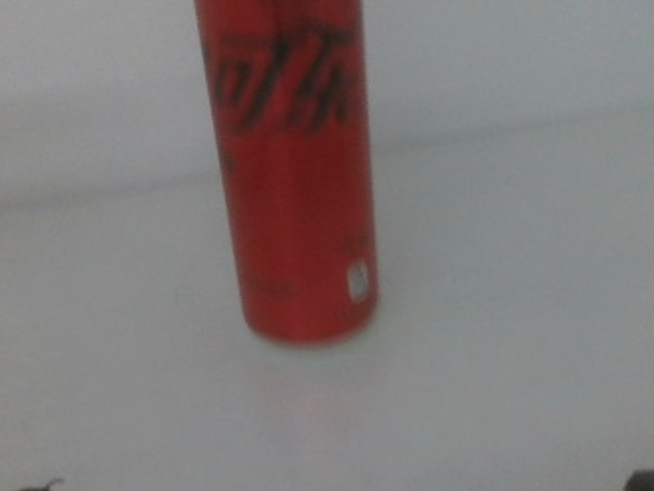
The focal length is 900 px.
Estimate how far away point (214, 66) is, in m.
0.287
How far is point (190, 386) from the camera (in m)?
0.342
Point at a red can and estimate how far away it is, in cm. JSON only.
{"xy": [278, 2], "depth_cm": 26.3}
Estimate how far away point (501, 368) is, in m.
0.337
